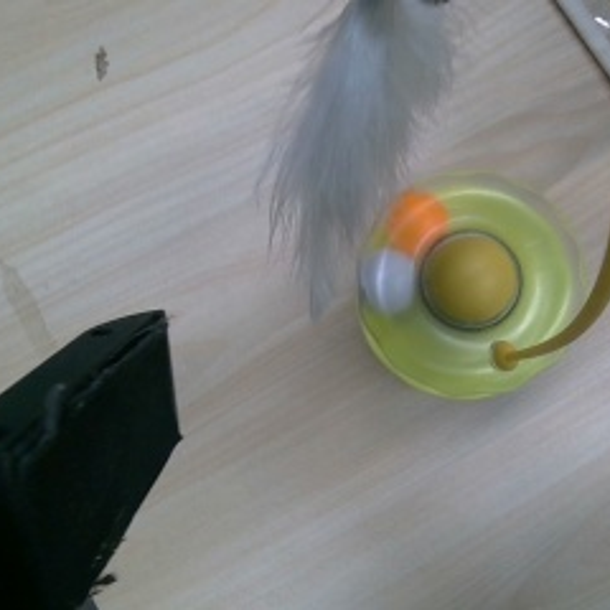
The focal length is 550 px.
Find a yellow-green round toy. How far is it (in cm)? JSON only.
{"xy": [474, 285], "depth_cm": 20.4}
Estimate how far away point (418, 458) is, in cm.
25.1
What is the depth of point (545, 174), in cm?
26.8
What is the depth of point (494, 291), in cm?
20.5
